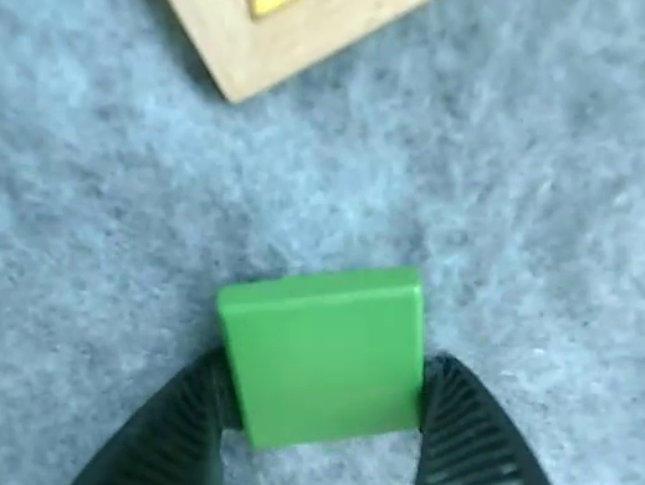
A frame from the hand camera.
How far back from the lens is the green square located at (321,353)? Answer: 10.3 cm
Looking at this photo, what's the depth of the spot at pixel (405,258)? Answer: 11.4 cm
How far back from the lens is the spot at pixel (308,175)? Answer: 10.8 cm
